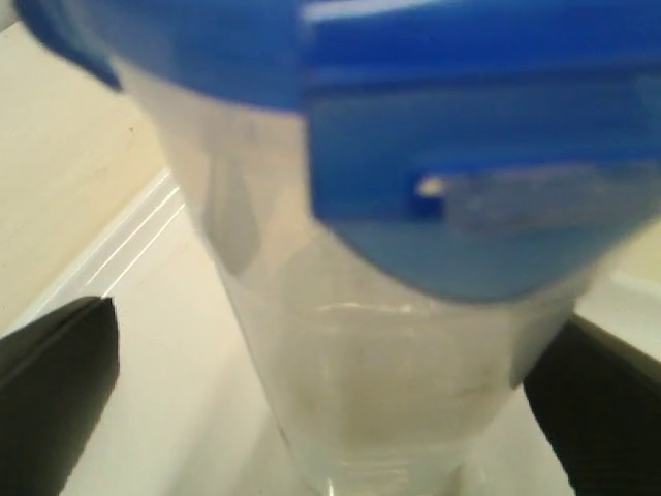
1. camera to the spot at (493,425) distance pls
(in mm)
It's roughly 181 mm from the lens.
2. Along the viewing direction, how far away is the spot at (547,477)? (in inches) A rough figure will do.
That's 7 in.
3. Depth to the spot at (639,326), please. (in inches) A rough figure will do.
Roughly 8 in from the viewpoint.
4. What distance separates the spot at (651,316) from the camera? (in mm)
202 mm from the camera.
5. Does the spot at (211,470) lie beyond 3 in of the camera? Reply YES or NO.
YES
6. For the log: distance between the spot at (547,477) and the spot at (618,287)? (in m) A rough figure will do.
That's roughly 0.09 m.
